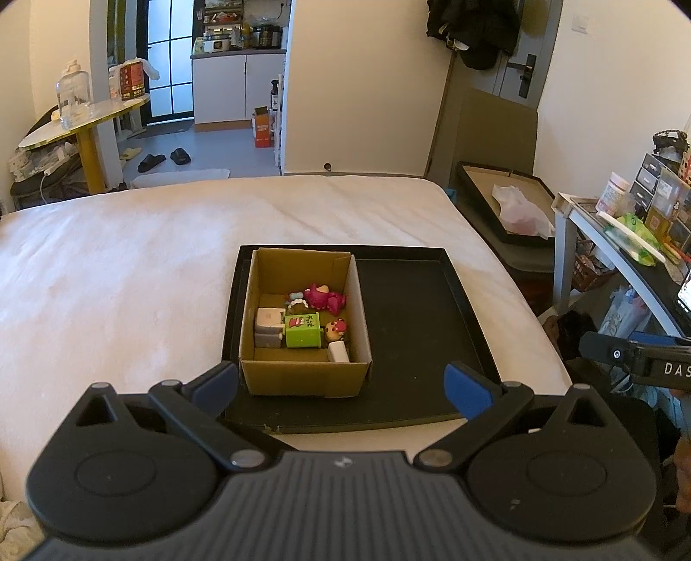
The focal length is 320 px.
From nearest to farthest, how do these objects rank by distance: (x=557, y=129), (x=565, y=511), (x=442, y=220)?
1. (x=565, y=511)
2. (x=442, y=220)
3. (x=557, y=129)

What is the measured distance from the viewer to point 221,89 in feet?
7.396

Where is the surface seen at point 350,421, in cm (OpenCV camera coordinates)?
(1.0, 17.5, 39.6)

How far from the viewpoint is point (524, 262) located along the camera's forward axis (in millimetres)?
748

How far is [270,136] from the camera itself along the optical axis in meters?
2.158

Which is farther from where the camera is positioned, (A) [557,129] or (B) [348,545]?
(A) [557,129]

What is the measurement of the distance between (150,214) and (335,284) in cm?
53.7

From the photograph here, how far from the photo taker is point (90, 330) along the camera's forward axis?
0.429 metres

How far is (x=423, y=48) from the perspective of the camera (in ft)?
4.462

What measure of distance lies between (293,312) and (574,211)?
1.841ft

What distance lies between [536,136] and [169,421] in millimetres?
1374

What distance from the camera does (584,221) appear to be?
476 mm

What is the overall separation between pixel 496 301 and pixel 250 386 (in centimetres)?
48.5

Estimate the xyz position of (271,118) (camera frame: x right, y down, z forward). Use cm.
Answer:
(-50.8, -122.5, 205.8)

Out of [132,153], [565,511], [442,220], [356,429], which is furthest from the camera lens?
[132,153]

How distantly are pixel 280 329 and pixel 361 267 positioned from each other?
0.237m

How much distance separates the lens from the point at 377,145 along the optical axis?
1.775 meters

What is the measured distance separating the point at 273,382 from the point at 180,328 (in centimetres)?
20.6

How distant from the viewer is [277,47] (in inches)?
87.28

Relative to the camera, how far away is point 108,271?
0.539 metres

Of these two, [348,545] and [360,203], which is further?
[360,203]

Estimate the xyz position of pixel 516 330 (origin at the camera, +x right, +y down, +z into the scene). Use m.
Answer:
(0.330, 0.080, 0.543)

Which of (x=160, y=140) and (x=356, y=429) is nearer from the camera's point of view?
(x=356, y=429)
